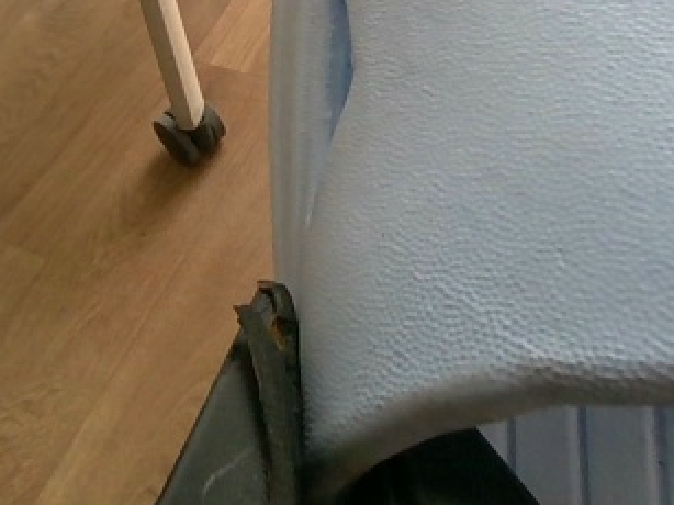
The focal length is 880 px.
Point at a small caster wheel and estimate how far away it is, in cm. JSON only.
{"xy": [189, 148], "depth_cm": 69.9}
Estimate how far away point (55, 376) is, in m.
0.630
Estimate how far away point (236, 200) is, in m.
0.691
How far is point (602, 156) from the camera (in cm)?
6.2
